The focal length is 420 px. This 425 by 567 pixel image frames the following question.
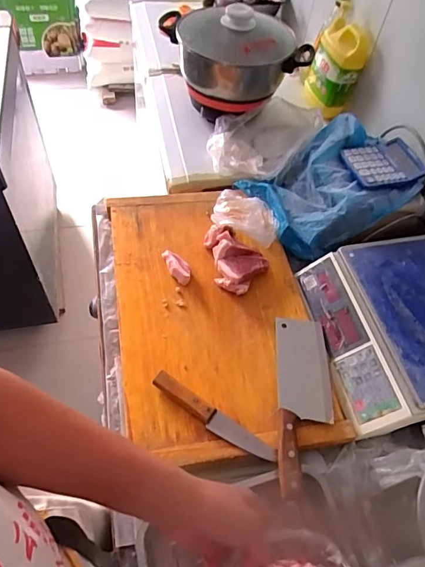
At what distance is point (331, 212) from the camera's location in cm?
88.3

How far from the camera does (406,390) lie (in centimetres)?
67.7

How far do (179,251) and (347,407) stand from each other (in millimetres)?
457

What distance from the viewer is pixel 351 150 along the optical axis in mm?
928

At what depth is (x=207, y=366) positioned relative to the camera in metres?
0.74

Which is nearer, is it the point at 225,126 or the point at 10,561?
the point at 10,561

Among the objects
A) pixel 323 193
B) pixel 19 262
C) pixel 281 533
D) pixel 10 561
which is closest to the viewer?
pixel 10 561

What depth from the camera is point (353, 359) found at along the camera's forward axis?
756 millimetres

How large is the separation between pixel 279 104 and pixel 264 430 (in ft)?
2.75

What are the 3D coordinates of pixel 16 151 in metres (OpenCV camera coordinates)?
(-0.748, -0.505, 1.598)

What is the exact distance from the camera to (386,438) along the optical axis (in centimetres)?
71.5

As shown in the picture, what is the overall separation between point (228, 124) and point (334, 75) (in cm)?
35.0

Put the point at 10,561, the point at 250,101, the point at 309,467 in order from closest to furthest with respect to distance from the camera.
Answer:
1. the point at 10,561
2. the point at 309,467
3. the point at 250,101

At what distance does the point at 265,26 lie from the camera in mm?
1097

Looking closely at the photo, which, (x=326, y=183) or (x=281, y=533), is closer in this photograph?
(x=281, y=533)

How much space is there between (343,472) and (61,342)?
1417 millimetres

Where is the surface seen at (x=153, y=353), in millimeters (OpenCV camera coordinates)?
(-105, 125, 746)

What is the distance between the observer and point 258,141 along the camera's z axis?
122.4 centimetres

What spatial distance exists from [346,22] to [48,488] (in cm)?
133.4

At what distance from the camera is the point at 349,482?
0.66 metres

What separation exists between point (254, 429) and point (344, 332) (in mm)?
252

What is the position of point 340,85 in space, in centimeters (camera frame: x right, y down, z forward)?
(36.6, -56.4, 120.6)
